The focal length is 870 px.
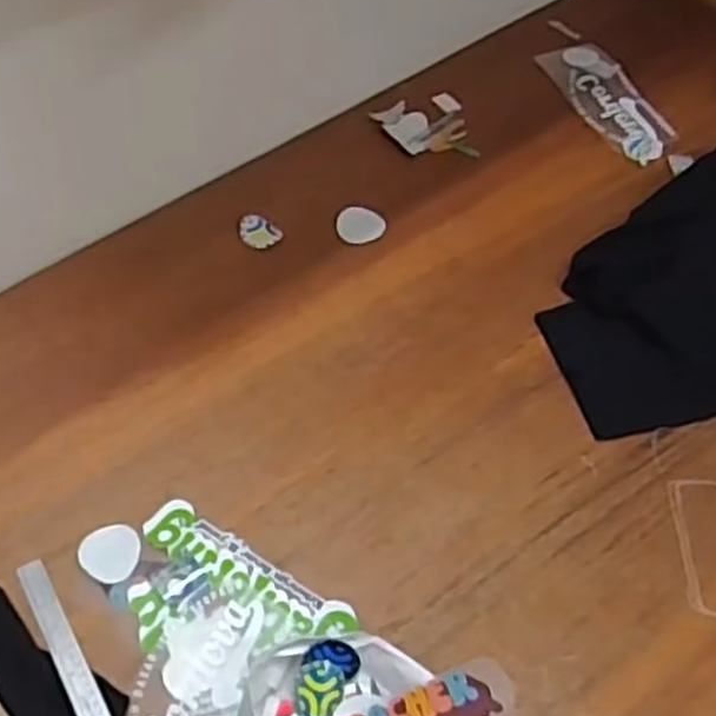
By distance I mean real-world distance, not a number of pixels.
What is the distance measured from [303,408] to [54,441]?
27.6cm

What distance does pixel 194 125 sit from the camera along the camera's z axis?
1.140 meters

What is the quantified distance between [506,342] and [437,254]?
0.157 m

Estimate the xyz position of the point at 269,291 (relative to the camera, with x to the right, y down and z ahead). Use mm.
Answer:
(-111, -81, 1072)

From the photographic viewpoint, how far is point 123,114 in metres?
1.088

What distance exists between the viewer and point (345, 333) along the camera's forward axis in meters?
1.043

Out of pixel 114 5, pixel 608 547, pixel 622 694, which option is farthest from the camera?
pixel 114 5

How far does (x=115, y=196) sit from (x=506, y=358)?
53.9 centimetres

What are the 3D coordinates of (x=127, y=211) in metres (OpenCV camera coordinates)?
(-0.305, -0.192, 1.142)

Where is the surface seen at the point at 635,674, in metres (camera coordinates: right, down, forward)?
(0.262, 0.302, 0.833)

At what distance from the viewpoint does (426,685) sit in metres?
0.756

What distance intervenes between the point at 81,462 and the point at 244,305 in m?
0.274

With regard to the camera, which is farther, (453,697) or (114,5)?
(114,5)

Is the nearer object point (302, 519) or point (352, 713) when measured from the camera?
point (352, 713)

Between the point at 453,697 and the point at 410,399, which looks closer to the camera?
the point at 453,697

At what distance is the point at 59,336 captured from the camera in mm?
1020

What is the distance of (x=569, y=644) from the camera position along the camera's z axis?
2.768 feet

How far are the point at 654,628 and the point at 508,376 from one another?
315mm

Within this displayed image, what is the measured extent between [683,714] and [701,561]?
0.158m

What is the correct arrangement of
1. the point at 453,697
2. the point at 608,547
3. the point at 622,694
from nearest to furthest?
the point at 453,697, the point at 622,694, the point at 608,547

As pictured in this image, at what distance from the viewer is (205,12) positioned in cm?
107.5

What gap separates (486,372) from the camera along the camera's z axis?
102.5cm

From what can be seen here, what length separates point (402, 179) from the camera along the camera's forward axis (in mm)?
1205
